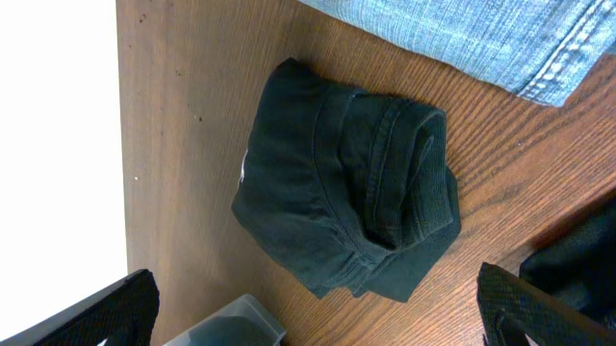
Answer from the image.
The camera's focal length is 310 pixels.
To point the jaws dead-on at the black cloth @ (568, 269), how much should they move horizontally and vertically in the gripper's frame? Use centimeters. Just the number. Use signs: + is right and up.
(+12.6, -3.3)
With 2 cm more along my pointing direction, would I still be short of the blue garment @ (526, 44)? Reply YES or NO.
YES
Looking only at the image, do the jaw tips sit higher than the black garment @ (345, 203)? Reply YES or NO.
NO
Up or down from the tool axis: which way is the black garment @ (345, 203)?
down
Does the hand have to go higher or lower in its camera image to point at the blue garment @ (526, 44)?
up
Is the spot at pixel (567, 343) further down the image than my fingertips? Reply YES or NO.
YES
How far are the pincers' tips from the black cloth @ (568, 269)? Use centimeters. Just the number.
13.8
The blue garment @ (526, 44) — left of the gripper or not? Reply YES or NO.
NO
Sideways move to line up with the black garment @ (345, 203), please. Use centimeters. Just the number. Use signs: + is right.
+2.3
